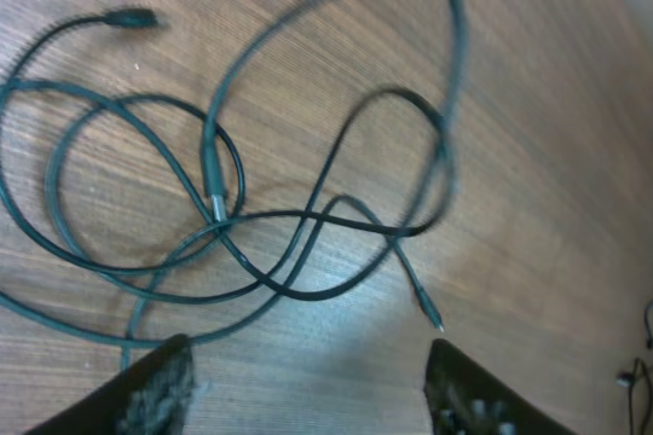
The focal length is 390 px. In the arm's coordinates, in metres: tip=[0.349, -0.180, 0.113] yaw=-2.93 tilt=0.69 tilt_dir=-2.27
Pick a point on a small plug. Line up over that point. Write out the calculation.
Small plug: at (127, 22)
Where the gripper would land: (178, 272)
Offset right in the picture ~ -0.024 m
Offset up in the picture ~ 0.119 m
Picture right, in the arm's axes = (cos(yaw), sin(yaw)) = (cos(-2.93), sin(-2.93)) = (-0.978, -0.210)
Picture up, in the arm's axes = (-sin(yaw), cos(yaw)) = (0.210, -0.978)
Move = offset right * picture right + offset up * picture up = -0.024 * (-0.978, -0.210) + 0.119 * (0.210, -0.978) = (0.048, -0.111) m
Target = tip + move = (0.349, -0.180) + (0.048, -0.111) = (0.397, -0.291) m
Distance to move = sqrt(0.048**2 + (-0.111)**2) = 0.121 m
Lined up already (within 0.02 m)? 0.121 >= 0.02, so no
